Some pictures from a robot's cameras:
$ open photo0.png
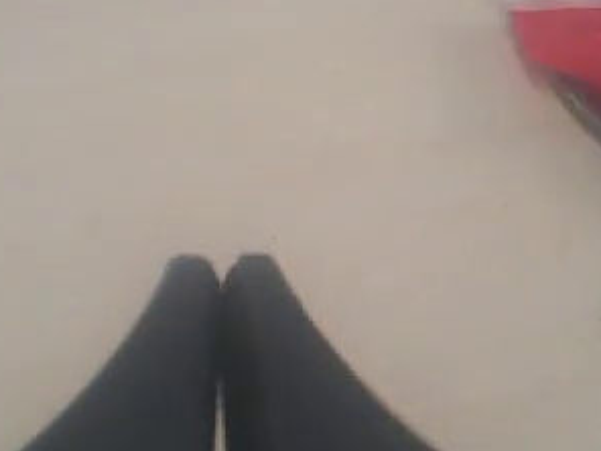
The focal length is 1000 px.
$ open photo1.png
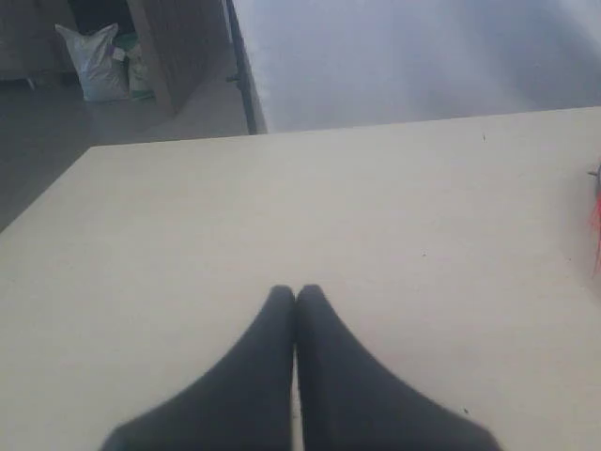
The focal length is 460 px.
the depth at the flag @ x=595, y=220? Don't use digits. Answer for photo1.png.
Forty-four centimetres.
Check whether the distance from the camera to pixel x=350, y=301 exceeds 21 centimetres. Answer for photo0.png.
Yes.
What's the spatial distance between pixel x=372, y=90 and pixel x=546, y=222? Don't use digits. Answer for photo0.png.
Thirteen centimetres.
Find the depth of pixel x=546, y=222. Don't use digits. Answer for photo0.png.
Fifty centimetres.
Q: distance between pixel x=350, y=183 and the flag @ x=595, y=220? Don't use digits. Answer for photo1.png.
Twenty-four centimetres.
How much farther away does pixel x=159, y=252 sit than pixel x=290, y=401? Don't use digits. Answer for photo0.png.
Forty-two centimetres.
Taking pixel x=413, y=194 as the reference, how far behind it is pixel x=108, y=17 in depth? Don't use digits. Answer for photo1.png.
Two hundred eighty-five centimetres.
